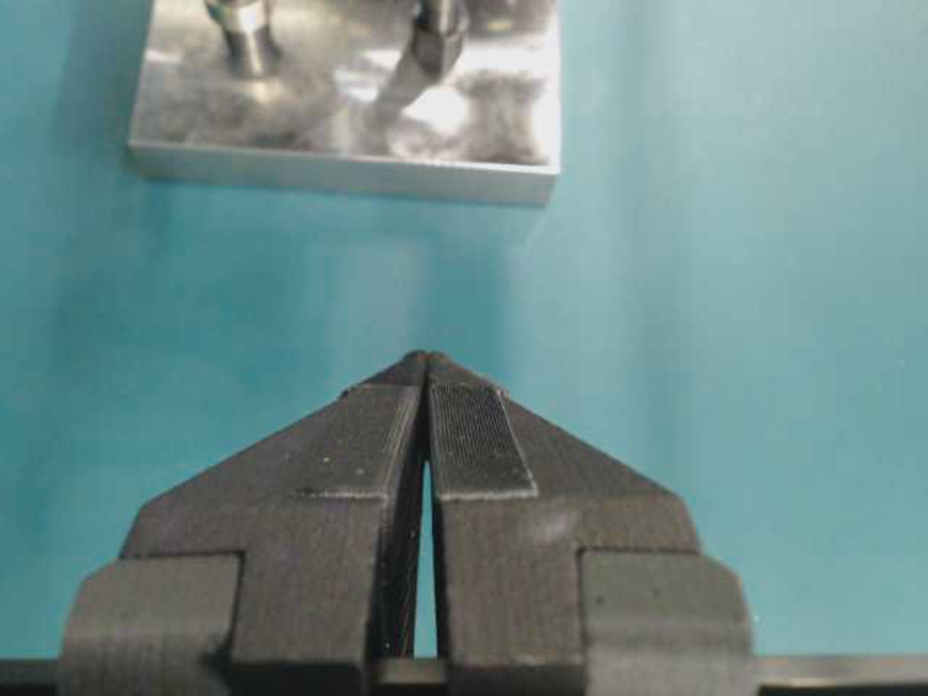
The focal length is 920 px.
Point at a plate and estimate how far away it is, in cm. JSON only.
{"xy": [348, 138], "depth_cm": 31.9}
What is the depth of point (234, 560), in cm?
7.9
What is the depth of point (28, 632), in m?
0.27
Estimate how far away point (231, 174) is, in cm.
32.6
